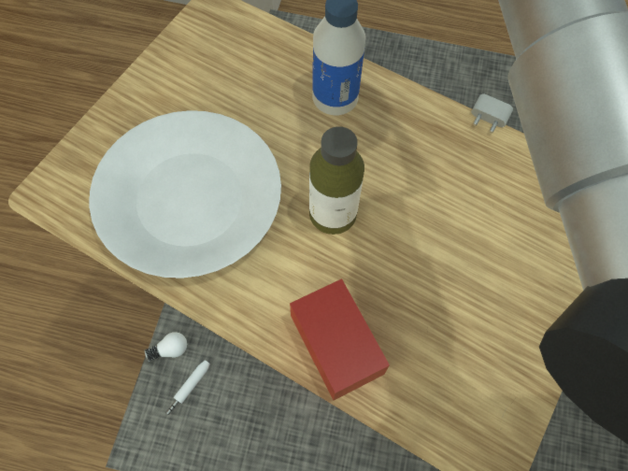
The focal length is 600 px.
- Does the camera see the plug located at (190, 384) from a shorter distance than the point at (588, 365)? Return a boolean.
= false
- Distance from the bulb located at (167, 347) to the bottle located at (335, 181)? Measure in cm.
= 20.7
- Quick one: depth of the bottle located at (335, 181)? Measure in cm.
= 51.0
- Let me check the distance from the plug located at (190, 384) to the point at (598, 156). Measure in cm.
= 38.9
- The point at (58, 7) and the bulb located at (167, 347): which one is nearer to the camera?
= bulb located at (167, 347)
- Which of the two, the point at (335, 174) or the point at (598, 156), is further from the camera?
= point at (335, 174)
